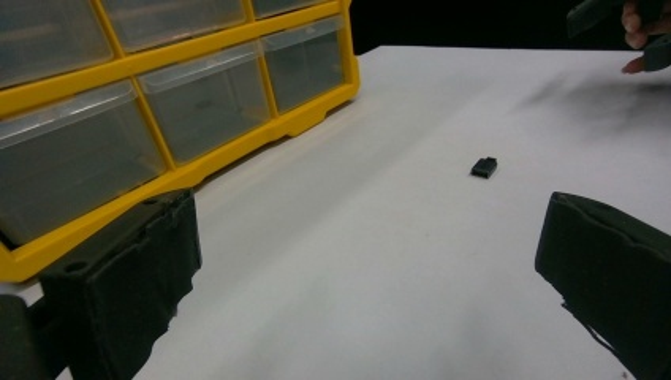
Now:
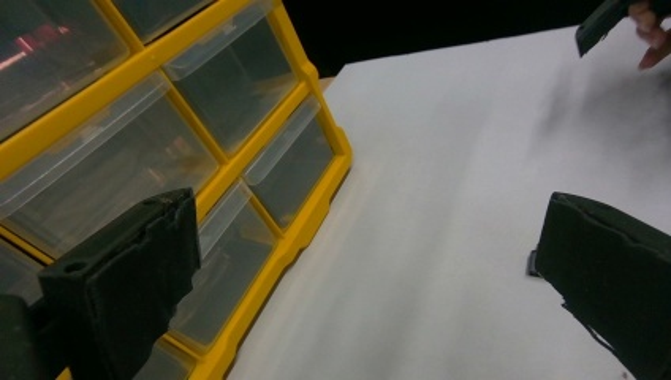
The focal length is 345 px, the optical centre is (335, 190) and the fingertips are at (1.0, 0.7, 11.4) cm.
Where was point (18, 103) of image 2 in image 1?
out of view
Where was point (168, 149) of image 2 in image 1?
out of view
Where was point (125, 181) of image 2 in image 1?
out of view
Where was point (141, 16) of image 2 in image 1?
out of view
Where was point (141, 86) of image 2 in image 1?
out of view
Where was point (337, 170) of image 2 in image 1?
[342, 92]
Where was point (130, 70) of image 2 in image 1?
out of view
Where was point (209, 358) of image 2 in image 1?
[179, 170]
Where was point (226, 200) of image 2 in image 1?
[240, 46]
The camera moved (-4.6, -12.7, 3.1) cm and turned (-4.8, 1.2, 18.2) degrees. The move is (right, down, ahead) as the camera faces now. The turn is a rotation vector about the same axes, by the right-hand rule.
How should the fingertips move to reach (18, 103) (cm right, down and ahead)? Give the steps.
Match in image 1: out of view, so can't triangulate
Depth: about 17.3 cm
Right of the camera: about -16.1 cm
Down from the camera: about -4.4 cm
Offset = (right, down, depth) - fingertips = (-16.1, -4.4, 17.3) - (1.0, 0.7, 11.4) = (-17.1, -5.1, 5.9) cm
Between the fingers? no
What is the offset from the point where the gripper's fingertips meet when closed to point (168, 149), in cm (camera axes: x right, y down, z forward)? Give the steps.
Match in image 1: out of view, so can't triangulate
Depth: about 23.4 cm
Right of the camera = (x - centre x) * depth / focal length = (168 - 335) * 23.4 / 345 = -11.3 cm
Down from the camera = (y - centre y) * depth / focal length = (149 - 190) * 23.4 / 345 = -2.8 cm
Offset = (right, down, depth) - fingertips = (-11.3, -2.8, 23.4) - (1.0, 0.7, 11.4) = (-12.3, -3.5, 12.0) cm
Between the fingers? no
